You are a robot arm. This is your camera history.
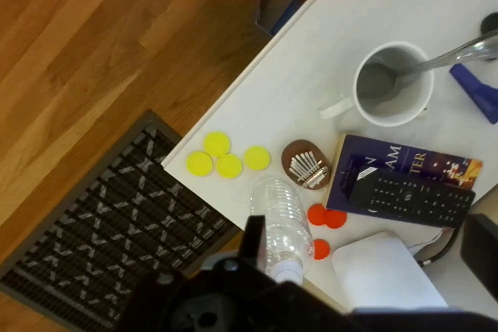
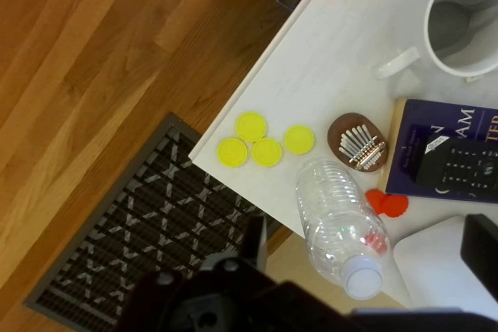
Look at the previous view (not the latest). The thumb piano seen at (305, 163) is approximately 7.2 cm in width.
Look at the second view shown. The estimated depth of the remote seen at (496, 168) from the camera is 37.3 cm.
